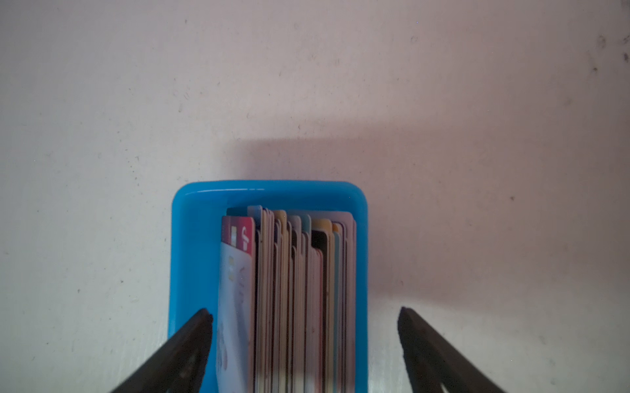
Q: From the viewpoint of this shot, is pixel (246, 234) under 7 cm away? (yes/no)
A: no
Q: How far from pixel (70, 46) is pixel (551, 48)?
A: 336 mm
